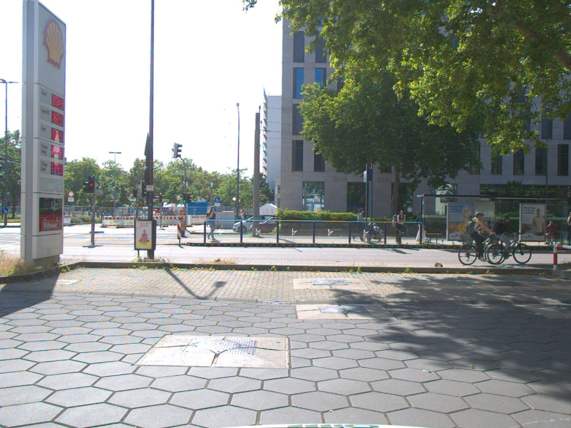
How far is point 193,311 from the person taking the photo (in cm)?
920

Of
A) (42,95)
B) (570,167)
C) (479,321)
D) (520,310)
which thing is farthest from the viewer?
(570,167)

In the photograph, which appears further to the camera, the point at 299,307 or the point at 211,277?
the point at 211,277

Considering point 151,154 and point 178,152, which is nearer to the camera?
point 151,154

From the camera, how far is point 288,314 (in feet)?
30.5

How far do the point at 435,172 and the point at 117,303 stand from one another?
156 ft

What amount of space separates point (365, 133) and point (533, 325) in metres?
48.5

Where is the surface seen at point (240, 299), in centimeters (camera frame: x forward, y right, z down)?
(1057, -82, 148)

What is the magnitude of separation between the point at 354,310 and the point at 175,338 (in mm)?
3379

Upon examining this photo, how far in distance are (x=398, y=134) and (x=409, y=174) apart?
3.97 m

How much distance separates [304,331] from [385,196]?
191 ft

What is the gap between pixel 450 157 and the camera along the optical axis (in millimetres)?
53106

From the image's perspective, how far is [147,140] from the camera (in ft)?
59.6

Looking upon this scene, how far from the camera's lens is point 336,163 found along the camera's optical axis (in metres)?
54.9

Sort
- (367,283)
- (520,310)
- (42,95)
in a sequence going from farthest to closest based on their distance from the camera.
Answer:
(42,95)
(367,283)
(520,310)

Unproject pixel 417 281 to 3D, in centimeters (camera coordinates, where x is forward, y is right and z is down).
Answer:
(1290, 298, 146)

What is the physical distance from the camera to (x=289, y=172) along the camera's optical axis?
6509cm

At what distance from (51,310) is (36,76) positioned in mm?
6838

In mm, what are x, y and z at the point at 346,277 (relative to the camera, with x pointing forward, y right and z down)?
(13604, 1450, 1426)

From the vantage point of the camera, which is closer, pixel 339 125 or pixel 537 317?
pixel 537 317

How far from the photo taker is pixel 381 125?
4947cm

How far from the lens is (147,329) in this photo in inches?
305

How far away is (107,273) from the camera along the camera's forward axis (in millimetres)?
13802
